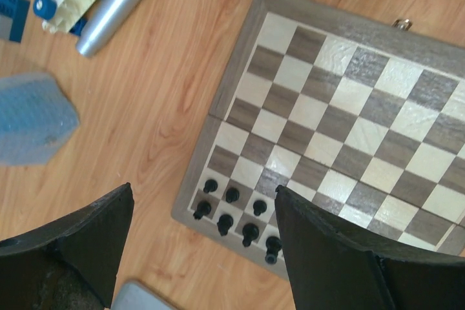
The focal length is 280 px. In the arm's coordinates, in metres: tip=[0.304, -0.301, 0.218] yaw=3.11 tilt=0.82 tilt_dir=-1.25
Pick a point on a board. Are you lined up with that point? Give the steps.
Board: at (341, 119)
Going straight down, the gripper lands at: (258, 153)
Offset right in the picture ≈ 0.083 m
Offset up in the picture ≈ 0.040 m
Picture right, in the arm's axes = (cos(yaw), sin(yaw)) = (cos(3.11), sin(3.11)) = (-1.000, 0.032)
Picture up, in the arm's axes = (-sin(yaw), cos(yaw)) = (-0.032, -1.000)
Move = offset right × picture right + offset up × picture up = 0.083 × (-1.000, 0.032) + 0.040 × (-0.032, -1.000) = (-0.084, -0.037) m
Goal = tip + move = (0.304, -0.301) + (-0.084, -0.037) = (0.220, -0.338) m
Distance to move = √((-0.084)² + (-0.037)²) = 0.092 m
Lined up (within 0.02 m)? 0.092 ≥ 0.02, so no
